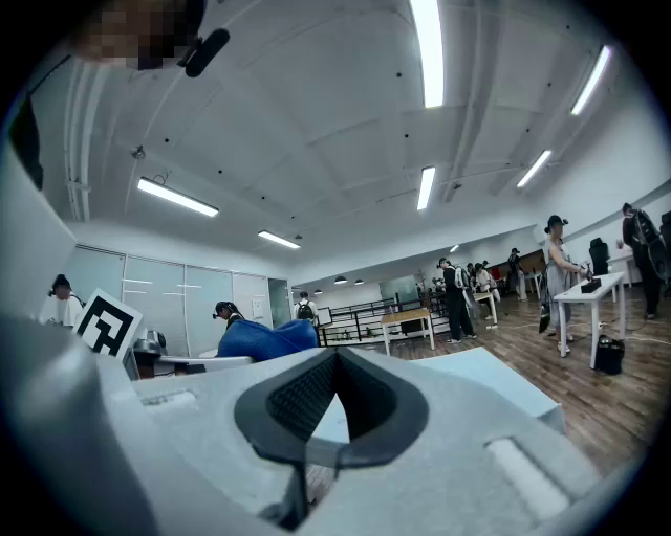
Input: Tell me how far into the scene the spot at column 269, row 246 sits, measured from the camera. Give it in feet.
Output: 15.2 ft from the camera.
Input: Between the spot at column 214, row 226 and the cloth at column 262, row 338, which is further from where the shot was taken?
Output: the spot at column 214, row 226
Input: Along the viewing direction, how far away is the spot at column 311, row 178, in feet?
Output: Roughly 9.5 ft from the viewpoint.
Input: How far is the spot at column 304, row 274 from where the picture was taken, in feet?
Output: Somewhere near 16.7 ft.
Input: How far off is the spot at column 255, row 136 from whoever took this picture, in feet?
Output: 5.9 ft from the camera.
